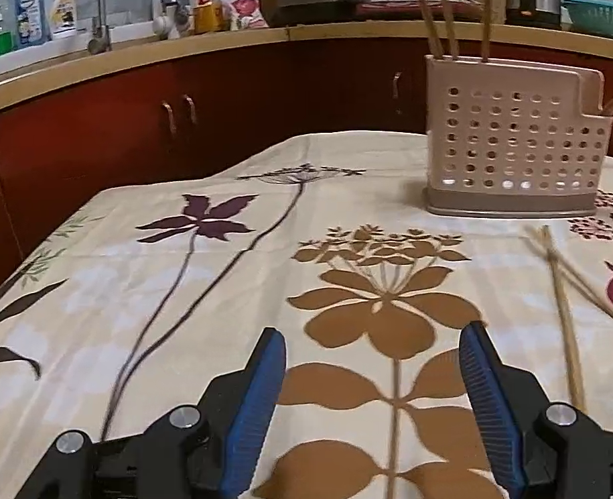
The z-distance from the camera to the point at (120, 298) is 30.4 cm.
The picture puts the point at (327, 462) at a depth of 17.4 cm.
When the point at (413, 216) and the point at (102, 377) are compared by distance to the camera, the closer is the point at (102, 377).
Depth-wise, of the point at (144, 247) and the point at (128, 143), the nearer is the point at (144, 247).
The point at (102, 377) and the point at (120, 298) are 8.6 cm apart.
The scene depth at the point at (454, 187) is 36.2 cm.
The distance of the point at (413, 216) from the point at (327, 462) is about 25.9 cm.
